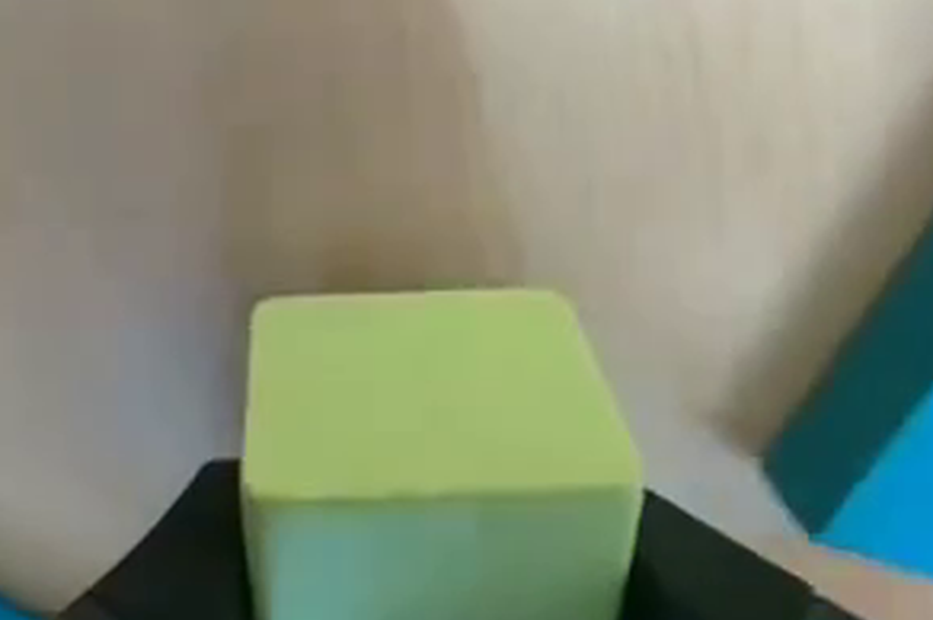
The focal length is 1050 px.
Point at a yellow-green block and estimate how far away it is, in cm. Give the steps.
Location: (439, 452)
Edge pixels: (257, 602), (618, 602)
Apparent size = 618 - 257 = 361 px
Physical size ≈ 2.8 cm
Depth = focal length · physical size / apparent size = 1050 · 2.8 / 361 = 8.1 cm
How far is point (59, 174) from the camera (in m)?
0.103
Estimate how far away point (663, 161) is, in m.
0.105
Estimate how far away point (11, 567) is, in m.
0.127
